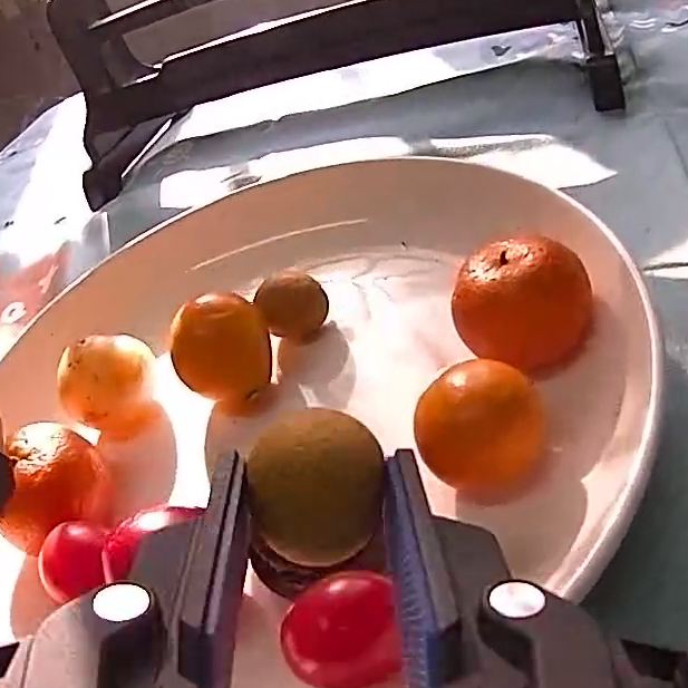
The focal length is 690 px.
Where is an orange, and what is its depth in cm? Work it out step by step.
Pixel: (519, 302)
Edges: (456, 277), (590, 322)
Apparent size = √((590 - 456)² + (322 - 277)²) = 141 px
Real size ≈ 4.3 cm
Depth = focal length · real size / apparent size = 690 · 4.3 / 141 = 21.0 cm
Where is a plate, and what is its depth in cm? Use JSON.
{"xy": [388, 232], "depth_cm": 28.6}
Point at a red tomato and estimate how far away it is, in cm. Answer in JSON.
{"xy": [339, 635], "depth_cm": 13.9}
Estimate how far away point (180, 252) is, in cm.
31.6
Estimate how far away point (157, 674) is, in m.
0.07
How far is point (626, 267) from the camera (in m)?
0.19
